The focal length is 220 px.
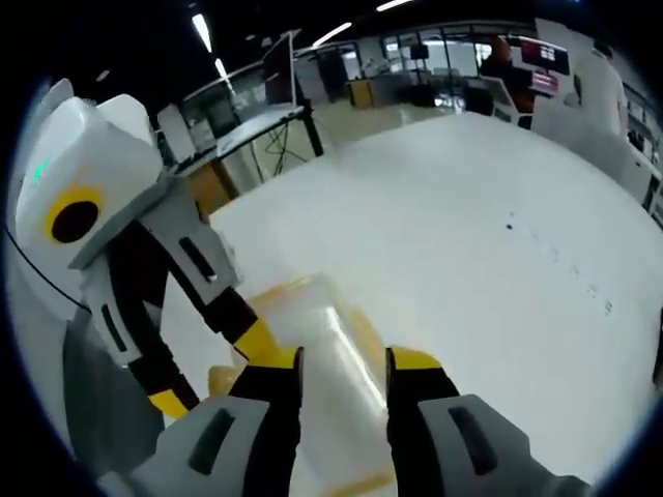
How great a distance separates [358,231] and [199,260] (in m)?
0.251

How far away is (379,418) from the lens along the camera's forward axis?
150 millimetres

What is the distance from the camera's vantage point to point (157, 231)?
0.257ft

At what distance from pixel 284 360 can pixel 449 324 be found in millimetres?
173

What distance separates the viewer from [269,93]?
62.0 cm

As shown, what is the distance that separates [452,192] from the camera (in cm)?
33.3

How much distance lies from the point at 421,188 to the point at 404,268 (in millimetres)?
178

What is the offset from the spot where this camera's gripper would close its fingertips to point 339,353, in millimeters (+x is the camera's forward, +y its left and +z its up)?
(77, 13, -47)

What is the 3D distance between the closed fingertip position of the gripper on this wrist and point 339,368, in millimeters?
89

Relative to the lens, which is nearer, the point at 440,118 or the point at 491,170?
the point at 491,170

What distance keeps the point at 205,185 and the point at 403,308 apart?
188.7 centimetres

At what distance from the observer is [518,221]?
25.2 centimetres

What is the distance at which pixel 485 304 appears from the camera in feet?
0.635

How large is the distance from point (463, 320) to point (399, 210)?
0.197 meters

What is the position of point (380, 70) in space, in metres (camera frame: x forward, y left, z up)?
(3.500, -0.857, 3.907)

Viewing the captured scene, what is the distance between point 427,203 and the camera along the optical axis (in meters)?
0.327

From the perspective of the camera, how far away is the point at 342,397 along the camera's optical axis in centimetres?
17.2

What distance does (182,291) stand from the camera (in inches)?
13.18

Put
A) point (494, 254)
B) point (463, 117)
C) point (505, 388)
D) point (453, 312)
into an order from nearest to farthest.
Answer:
point (505, 388) → point (453, 312) → point (494, 254) → point (463, 117)

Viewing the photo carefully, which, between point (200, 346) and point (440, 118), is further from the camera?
point (440, 118)

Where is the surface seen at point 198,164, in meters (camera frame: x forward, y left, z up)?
(1.406, 1.155, 0.711)

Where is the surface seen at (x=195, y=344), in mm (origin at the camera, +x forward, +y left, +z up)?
(248, 212, -135)

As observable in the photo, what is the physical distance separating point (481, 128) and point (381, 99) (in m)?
4.428

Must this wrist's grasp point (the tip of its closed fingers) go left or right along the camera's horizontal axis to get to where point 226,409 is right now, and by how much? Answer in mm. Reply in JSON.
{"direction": "left", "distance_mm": 46}

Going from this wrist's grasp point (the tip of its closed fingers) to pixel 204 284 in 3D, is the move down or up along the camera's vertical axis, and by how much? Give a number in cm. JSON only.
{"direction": "up", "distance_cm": 4.0}

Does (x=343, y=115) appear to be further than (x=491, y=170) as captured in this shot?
Yes

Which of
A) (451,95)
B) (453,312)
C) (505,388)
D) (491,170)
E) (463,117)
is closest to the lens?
(505,388)
